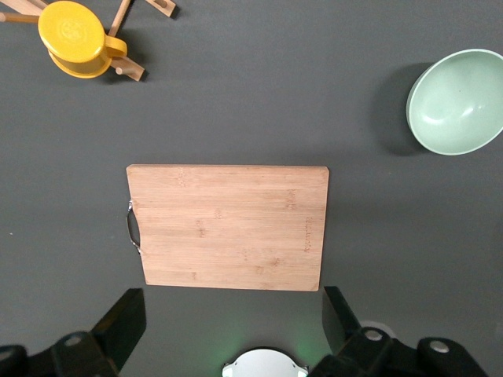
The answer for where the cutting board @ <228, 226> is vertically in the image relative to the green bowl @ <458, 102> is down.
Carrying the green bowl @ <458, 102> to the cutting board @ <228, 226> means a horizontal move to the left in the frame.
